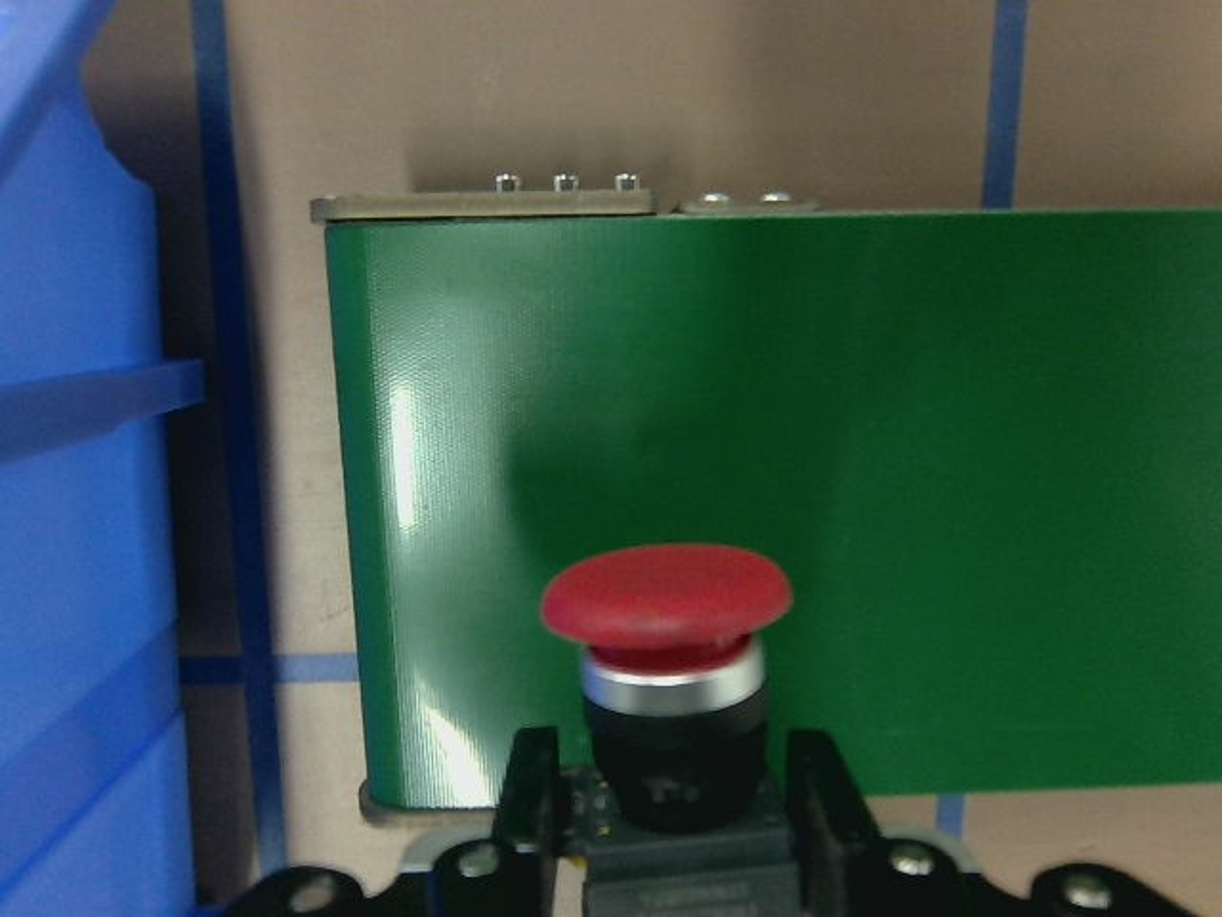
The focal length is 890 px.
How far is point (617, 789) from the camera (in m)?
0.14
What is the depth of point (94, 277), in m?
0.22
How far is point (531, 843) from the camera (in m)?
0.12
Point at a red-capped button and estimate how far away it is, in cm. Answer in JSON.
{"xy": [655, 597], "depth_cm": 14.6}
